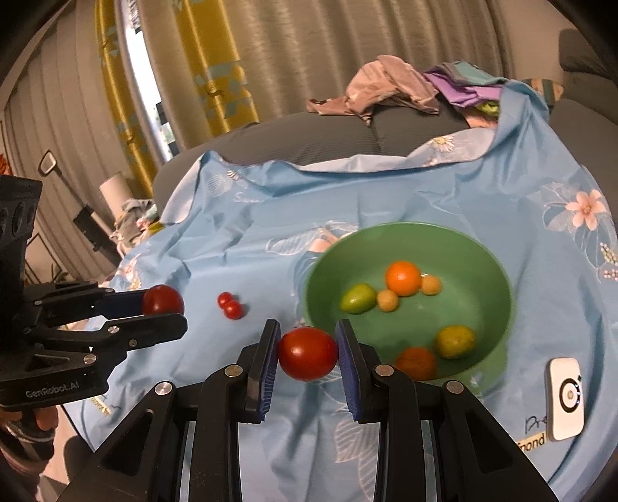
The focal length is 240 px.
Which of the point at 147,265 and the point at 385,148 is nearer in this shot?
the point at 147,265

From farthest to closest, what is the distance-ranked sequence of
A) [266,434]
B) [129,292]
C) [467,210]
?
[467,210], [266,434], [129,292]

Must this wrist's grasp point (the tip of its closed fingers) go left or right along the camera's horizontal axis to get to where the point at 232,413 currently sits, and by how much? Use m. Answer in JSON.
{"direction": "left", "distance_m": 0.025}

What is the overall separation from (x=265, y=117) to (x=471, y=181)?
918mm

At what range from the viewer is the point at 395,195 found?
1.550 ft

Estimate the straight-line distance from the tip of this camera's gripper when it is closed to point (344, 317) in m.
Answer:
0.156

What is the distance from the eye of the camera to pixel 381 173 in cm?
55.7

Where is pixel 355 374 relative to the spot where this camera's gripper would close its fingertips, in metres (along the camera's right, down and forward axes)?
(0.016, 0.003, -0.051)

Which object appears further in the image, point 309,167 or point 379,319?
point 309,167

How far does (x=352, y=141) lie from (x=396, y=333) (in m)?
0.515

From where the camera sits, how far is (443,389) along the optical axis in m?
0.064

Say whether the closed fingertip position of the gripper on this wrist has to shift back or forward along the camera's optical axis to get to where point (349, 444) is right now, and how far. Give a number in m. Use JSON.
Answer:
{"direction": "forward", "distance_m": 0.038}

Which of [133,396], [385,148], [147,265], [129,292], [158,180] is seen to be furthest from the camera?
[158,180]

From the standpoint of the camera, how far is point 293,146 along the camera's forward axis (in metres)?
0.588

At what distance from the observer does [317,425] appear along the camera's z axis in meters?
0.187

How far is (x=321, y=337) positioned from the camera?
10.9cm

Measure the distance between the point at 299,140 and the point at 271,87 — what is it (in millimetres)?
518

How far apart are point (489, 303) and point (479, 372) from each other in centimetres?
10.6

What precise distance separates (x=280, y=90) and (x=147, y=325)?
1.080 m

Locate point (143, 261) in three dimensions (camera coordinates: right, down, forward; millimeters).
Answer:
(-422, -9, 508)

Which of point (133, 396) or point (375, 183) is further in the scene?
point (375, 183)

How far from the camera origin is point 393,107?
0.515 meters

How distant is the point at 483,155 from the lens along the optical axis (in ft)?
1.343

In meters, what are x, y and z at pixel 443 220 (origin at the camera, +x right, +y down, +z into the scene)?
(0.249, -0.082, 0.382)

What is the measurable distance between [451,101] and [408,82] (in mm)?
120

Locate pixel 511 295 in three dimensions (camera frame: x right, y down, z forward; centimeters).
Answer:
(18.1, 2.7, 15.3)

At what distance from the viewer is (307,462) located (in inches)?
6.11
